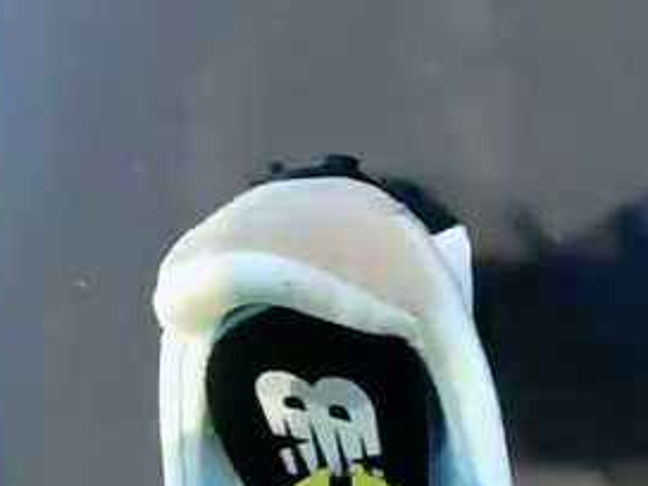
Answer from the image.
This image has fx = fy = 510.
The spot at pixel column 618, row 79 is 0.0 centimeters above the work surface.
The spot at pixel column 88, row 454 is 0.0 centimeters above the work surface.
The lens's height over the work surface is 19.7 centimeters.
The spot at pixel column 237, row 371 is 8.4 centimeters above the work surface.
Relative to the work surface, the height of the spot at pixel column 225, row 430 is 8.1 centimeters.
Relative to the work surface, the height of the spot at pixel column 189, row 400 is 8.4 centimeters.
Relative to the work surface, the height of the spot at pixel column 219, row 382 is 8.4 centimeters.
